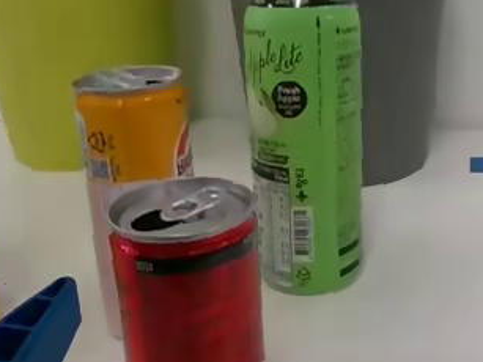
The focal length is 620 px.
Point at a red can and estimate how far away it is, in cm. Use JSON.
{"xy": [191, 329], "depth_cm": 20.7}
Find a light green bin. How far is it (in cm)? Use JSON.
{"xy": [66, 22], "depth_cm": 51.1}
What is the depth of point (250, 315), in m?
0.22
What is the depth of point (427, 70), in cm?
50.6
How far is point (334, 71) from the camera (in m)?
0.32
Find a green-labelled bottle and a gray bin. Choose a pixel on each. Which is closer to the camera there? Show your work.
Green-labelled bottle: at (302, 115), depth ≈ 32.0 cm
Gray bin: at (389, 16), depth ≈ 46.1 cm
Comparison: 32.0 < 46.1
Answer: green-labelled bottle
